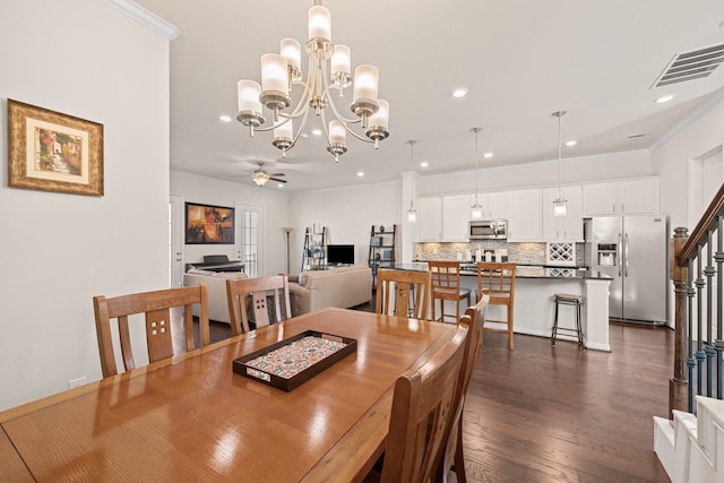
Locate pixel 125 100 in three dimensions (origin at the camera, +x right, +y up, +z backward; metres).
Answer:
(-1.63, 0.97, -1.97)

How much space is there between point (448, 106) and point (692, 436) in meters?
3.35

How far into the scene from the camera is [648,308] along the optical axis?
446 cm

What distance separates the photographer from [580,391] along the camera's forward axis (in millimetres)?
2537

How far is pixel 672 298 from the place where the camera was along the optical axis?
4.35 meters

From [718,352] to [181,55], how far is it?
162 inches

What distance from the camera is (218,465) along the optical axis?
0.68 m

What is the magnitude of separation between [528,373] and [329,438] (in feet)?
9.25

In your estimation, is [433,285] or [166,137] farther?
[433,285]

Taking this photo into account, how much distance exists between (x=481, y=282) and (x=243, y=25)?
11.8 ft

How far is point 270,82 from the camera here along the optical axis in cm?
145

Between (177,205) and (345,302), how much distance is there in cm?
446

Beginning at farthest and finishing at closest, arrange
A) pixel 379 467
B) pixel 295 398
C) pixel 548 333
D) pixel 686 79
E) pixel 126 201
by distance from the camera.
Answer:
1. pixel 548 333
2. pixel 686 79
3. pixel 126 201
4. pixel 379 467
5. pixel 295 398

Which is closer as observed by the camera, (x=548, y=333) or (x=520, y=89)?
(x=520, y=89)

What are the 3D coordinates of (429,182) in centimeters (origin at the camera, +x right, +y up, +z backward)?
(165, 144, -702)

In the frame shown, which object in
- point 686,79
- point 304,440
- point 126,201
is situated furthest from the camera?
point 686,79

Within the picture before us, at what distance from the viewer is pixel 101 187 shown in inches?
73.1

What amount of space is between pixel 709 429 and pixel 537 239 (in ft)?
15.5

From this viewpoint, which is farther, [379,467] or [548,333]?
[548,333]

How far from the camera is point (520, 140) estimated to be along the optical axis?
459 cm

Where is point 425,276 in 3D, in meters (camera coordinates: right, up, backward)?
(0.47, -0.26, -2.09)

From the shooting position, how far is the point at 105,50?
1884 millimetres

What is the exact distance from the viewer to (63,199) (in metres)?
1.72
